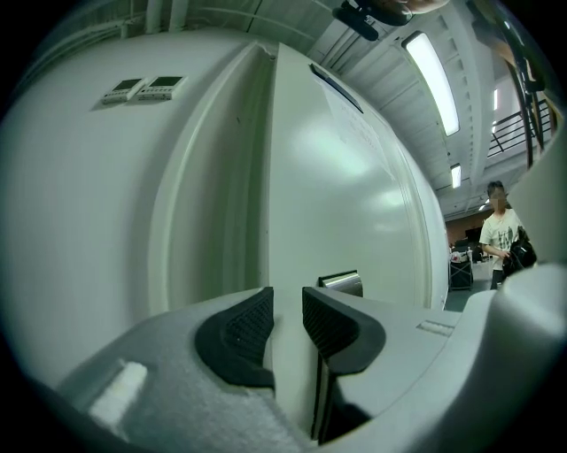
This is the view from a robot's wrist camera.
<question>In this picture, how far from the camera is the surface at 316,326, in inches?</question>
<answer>3</answer>
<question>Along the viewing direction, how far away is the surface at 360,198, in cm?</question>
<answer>21</answer>
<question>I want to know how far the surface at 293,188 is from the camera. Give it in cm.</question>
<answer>14</answer>
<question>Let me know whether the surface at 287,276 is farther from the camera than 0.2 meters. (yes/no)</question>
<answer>no</answer>
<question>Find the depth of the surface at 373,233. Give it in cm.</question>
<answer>21</answer>
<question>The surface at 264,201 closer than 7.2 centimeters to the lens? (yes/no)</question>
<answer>no</answer>
